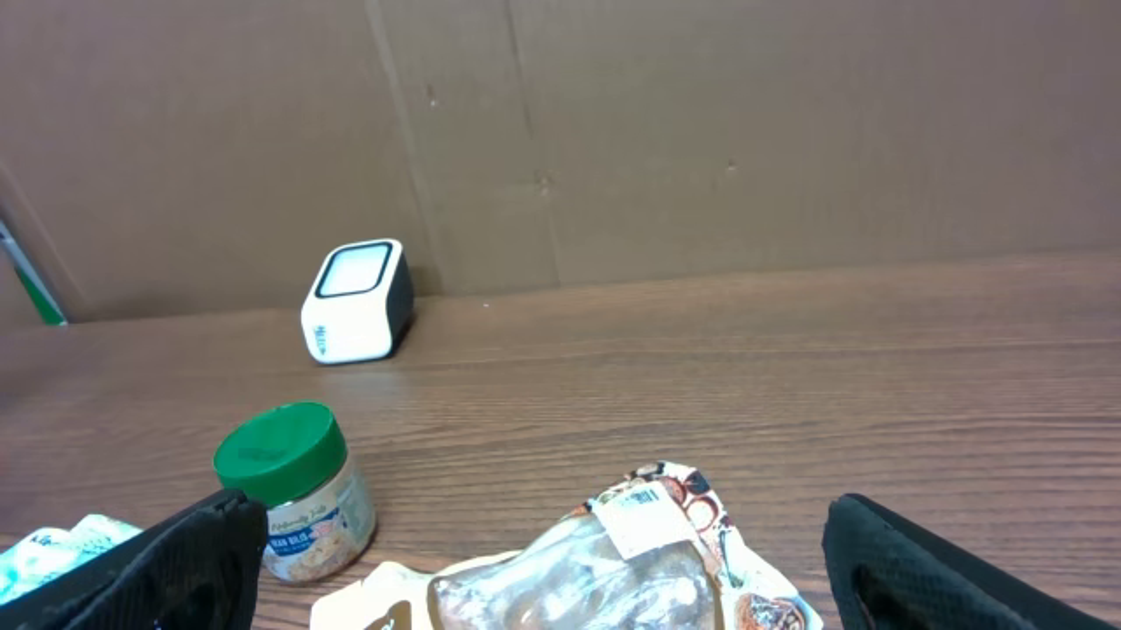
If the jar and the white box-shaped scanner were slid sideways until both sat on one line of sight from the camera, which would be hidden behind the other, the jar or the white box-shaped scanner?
The white box-shaped scanner.
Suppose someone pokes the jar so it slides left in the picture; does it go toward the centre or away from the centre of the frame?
Away from the centre.
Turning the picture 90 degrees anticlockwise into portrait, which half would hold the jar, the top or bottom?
Bottom.
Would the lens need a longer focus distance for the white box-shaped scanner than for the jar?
Yes.
